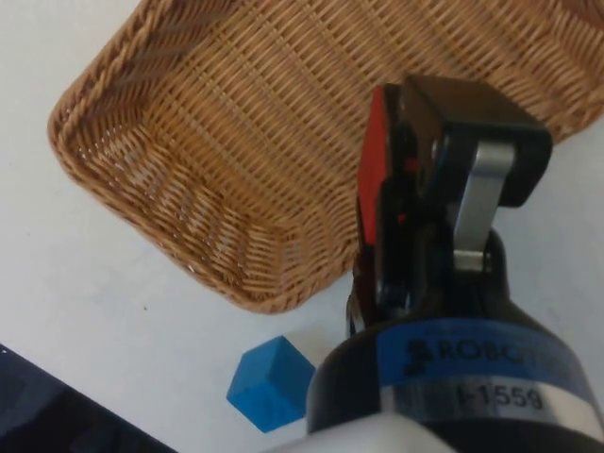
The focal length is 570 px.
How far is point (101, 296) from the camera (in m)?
0.513
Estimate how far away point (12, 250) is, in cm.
50.4
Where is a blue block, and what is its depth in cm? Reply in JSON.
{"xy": [271, 379], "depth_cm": 45.3}
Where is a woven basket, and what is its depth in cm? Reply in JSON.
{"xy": [212, 125], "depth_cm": 37.4}
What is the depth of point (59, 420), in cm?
181.7
